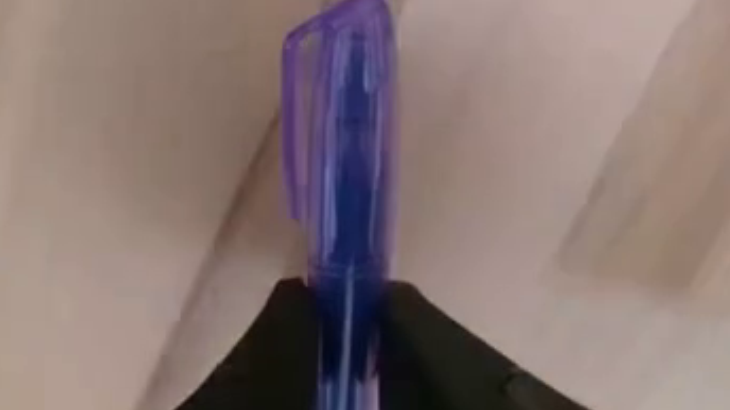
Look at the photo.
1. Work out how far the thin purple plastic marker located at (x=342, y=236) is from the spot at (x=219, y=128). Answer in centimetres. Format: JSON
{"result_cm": 2.6}
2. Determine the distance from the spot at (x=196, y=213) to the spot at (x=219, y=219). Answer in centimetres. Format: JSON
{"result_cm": 0.4}
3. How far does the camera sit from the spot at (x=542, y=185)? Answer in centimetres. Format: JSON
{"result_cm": 12.3}
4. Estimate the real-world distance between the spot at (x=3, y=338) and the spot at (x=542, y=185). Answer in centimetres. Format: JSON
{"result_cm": 9.8}
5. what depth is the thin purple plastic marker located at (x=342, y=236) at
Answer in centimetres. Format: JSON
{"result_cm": 10.5}
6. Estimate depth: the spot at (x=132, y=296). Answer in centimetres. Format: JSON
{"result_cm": 11.6}
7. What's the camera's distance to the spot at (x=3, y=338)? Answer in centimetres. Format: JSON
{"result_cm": 11.4}
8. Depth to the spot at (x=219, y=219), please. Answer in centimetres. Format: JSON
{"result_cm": 11.4}
